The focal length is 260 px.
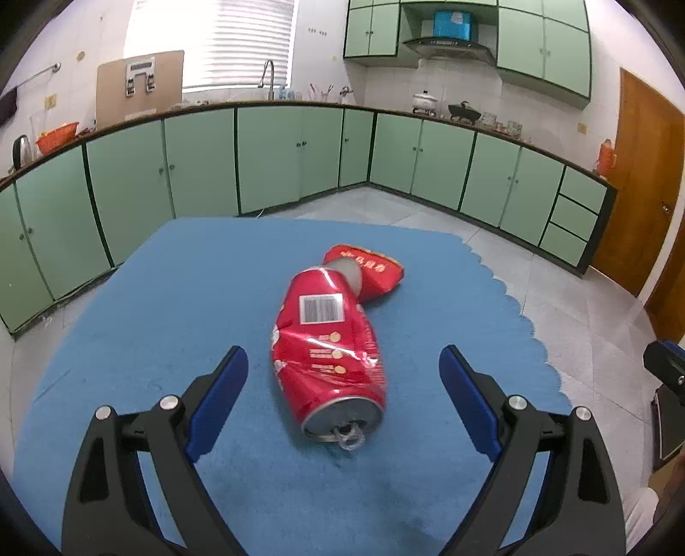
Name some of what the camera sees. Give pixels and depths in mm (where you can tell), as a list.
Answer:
- red can (328,347): 181 mm
- blinded window (214,43)

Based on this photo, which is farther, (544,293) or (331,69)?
(331,69)

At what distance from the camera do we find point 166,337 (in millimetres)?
207

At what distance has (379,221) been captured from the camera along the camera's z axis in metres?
1.729

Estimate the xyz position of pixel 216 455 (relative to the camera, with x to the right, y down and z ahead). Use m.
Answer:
(-0.087, 0.118, 0.132)

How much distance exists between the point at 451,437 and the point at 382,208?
1908 millimetres

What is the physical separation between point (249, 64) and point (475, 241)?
2.157m

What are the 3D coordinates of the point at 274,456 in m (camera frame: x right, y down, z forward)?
(-0.047, 0.116, 0.140)

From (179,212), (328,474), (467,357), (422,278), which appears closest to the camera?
(328,474)

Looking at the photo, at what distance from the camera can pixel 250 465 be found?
0.132 metres

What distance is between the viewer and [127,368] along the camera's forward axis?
16.8 centimetres

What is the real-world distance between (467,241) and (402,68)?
201.9 centimetres

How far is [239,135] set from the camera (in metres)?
1.245

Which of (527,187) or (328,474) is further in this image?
(527,187)

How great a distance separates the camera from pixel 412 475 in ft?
0.441

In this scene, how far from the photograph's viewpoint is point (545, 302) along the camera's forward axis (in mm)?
1138

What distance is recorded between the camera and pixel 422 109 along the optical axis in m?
1.912

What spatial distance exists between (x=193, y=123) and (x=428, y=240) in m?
1.312
